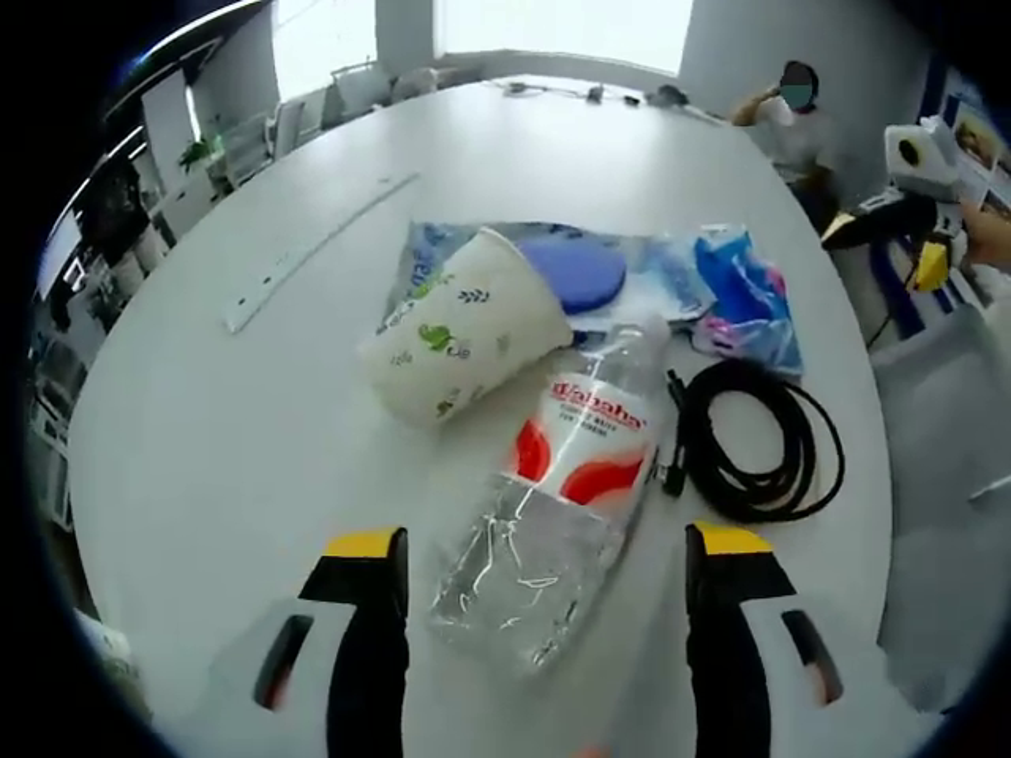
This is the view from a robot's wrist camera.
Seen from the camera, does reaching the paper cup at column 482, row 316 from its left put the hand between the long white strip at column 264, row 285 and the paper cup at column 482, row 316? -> yes
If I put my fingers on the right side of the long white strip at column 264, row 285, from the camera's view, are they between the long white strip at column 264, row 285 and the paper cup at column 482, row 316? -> yes
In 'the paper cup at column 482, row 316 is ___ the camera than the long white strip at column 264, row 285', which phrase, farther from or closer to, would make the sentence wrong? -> farther from
